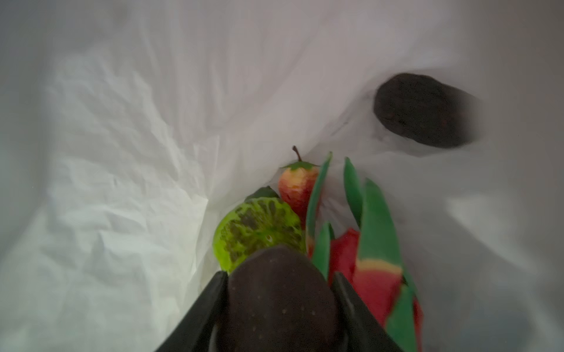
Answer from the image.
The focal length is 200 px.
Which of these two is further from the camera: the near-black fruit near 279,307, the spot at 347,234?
spot at 347,234

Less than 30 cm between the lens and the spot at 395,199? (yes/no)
Yes

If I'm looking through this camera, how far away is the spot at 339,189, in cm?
23

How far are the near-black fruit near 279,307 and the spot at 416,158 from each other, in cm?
21

